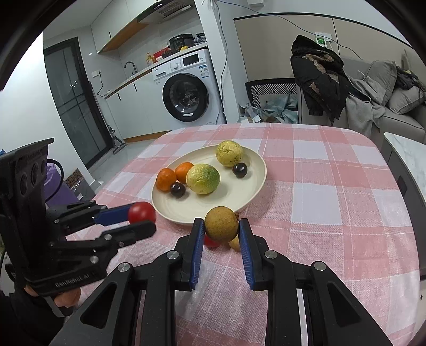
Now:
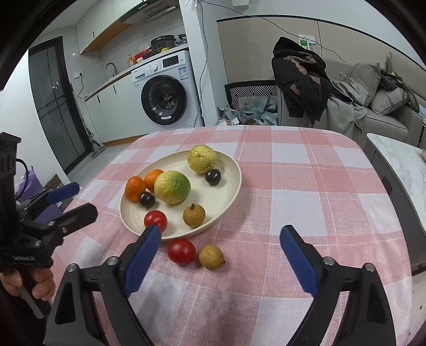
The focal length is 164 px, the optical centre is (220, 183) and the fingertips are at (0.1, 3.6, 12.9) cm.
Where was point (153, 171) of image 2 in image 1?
[183, 164]
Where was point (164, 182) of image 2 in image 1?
[197, 173]
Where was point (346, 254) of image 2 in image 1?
[359, 243]
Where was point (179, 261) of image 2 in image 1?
[209, 244]
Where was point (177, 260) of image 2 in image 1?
[207, 243]
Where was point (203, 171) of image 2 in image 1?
[230, 164]
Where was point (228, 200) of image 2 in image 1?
[254, 191]
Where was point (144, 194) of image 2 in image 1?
[175, 185]
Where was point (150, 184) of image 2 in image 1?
[181, 176]
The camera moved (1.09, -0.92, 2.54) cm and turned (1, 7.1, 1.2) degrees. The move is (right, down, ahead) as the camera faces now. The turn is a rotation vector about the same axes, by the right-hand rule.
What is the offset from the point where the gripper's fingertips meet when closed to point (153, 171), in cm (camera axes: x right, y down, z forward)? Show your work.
In image 1: (183, 164)
Lens distortion: small
Corrected for the turn = (183, 164) rotated by (-1, -7.1, -1.2) degrees = (161, 167)
Shift in x = 161 - 153 = 8 px, too small to triangulate
Estimated depth ≈ 28.3 cm
Right of the camera ≈ -12.4 cm
Down from the camera ≈ -2.3 cm
From the fingertips = (right, down, depth) - fingertips = (-12.4, -2.3, 28.3) - (0.1, 3.6, 12.9) = (-12.5, -5.9, 15.4) cm
Between the fingers? no
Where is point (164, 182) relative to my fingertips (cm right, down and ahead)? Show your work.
In image 1: (197, 173)
Lens distortion: too large to triangulate
Estimated depth ≈ 22.9 cm
Right of the camera ≈ -8.1 cm
Down from the camera ≈ -0.2 cm
From the fingertips = (right, down, depth) - fingertips = (-8.1, -0.2, 22.9) - (0.1, 3.6, 12.9) = (-8.2, -3.8, 10.0) cm
Between the fingers? no
